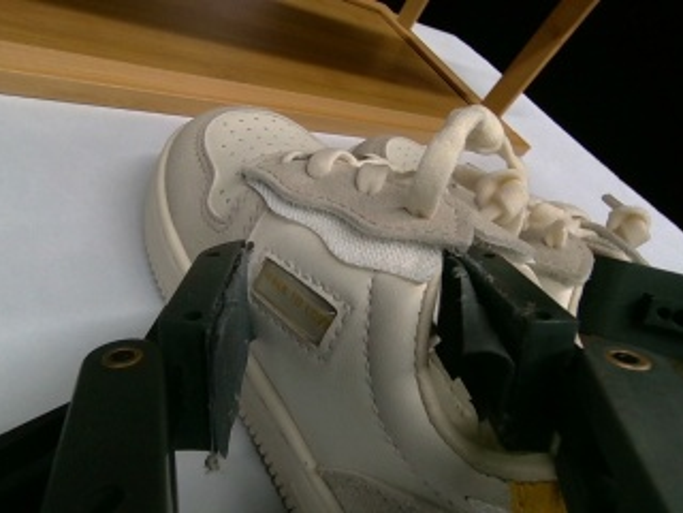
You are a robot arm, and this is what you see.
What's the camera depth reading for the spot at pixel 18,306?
11.2 cm

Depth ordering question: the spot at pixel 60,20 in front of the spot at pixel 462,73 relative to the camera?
Yes

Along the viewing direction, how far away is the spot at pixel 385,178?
12.6 cm

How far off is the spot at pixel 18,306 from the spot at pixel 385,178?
10.1 cm

